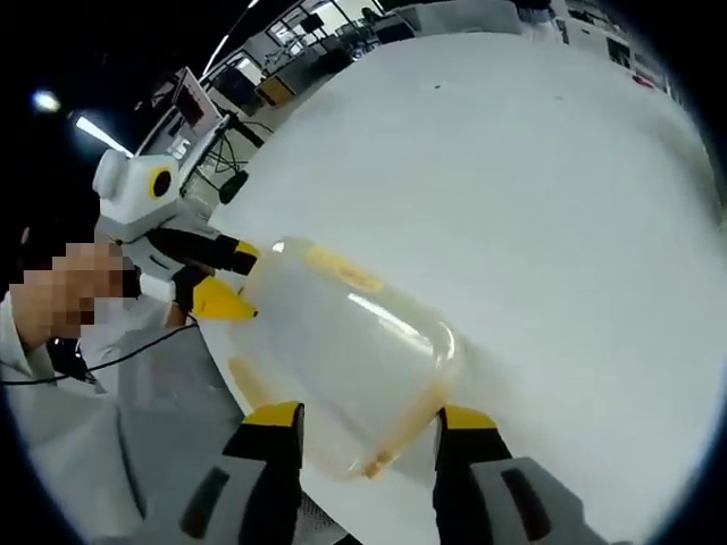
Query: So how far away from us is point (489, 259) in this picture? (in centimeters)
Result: around 17.7 centimeters
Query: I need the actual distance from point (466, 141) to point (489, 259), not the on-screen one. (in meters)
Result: around 0.163 meters
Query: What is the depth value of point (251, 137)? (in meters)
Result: around 0.705 meters
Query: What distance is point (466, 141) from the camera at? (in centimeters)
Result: around 22.9 centimeters
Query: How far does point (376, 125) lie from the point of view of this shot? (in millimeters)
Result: around 322 millimeters
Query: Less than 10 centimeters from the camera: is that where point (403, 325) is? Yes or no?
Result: no
